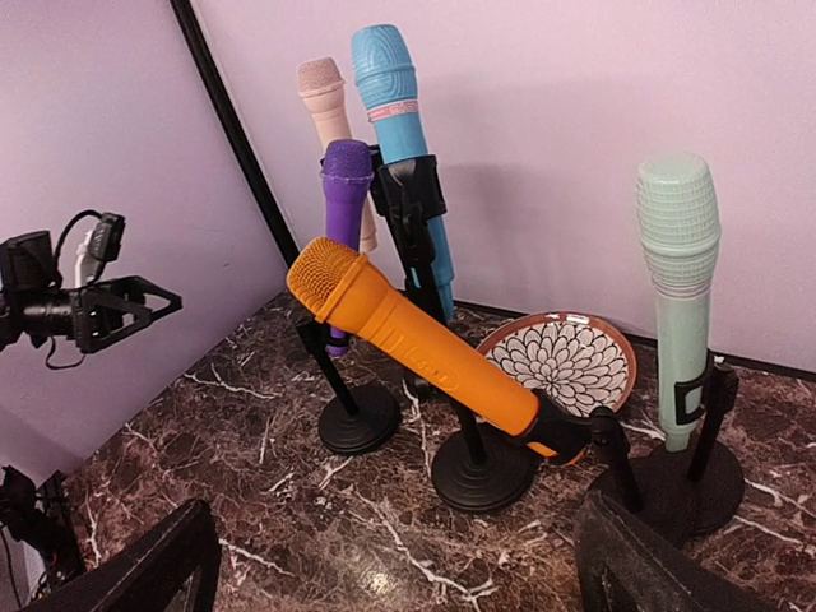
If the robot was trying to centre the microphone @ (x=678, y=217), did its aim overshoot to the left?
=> Yes.
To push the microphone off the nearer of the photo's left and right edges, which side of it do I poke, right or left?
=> Left.
